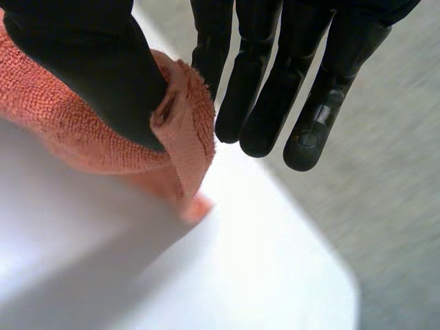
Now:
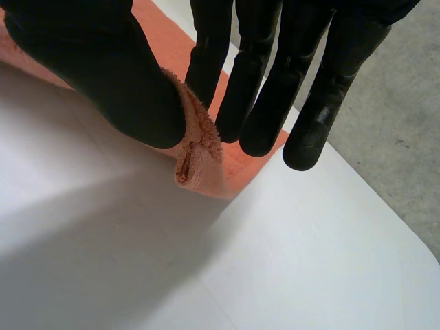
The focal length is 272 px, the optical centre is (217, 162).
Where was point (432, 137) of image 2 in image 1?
[357, 184]
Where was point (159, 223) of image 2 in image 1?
[86, 290]
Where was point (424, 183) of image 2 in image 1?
[351, 222]
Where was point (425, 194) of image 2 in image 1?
[351, 232]
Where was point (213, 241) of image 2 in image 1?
[130, 300]
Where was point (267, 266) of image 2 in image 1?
[175, 315]
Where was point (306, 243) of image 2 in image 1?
[217, 290]
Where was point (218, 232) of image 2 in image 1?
[136, 291]
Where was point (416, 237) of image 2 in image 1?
[342, 268]
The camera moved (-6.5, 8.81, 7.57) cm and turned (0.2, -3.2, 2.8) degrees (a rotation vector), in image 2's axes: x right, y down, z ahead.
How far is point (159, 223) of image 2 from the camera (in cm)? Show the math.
Same point in image 1: (86, 290)
Lens distortion: small
Corrected for the turn = (86, 290) rotated by (-0.2, 3.2, -2.8) degrees = (110, 294)
Parallax in y = 294 - 223 = 71 px
Pixels from centre = 294 - 162 = 132 px
Depth = (focal length × move down - pixels from centre × move ahead) / parallax = (272 × 8.81 - 132 × 7.57) / 71 = (2396.32 - 999.24) / 71 = 1397.08 / 71 = 19.7 cm
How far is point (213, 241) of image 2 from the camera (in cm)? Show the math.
Same point in image 1: (130, 300)
Lens distortion: small
Corrected for the turn = (130, 300) rotated by (-0.2, 3.2, -2.8) degrees = (153, 303)
Parallax in y = 303 - 241 = 62 px
Pixels from centre = 303 - 162 = 141 px
Depth = (focal length × move down - pixels from centre × move ahead) / parallax = (272 × 8.81 - 141 × 7.57) / 62 = (2396.32 - 1067.37) / 62 = 1328.95 / 62 = 21.4 cm
